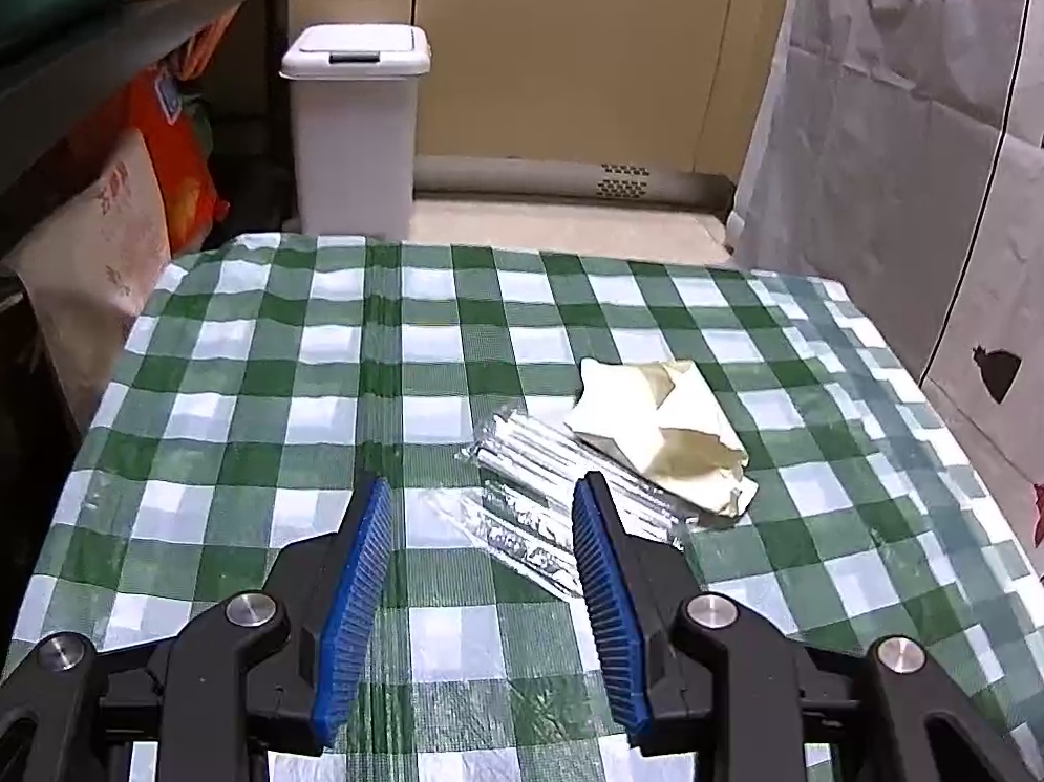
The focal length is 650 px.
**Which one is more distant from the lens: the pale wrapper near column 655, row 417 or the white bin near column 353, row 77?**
I'd go with the white bin.

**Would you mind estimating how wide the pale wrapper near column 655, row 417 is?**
About 5.1 cm, judging by the image.

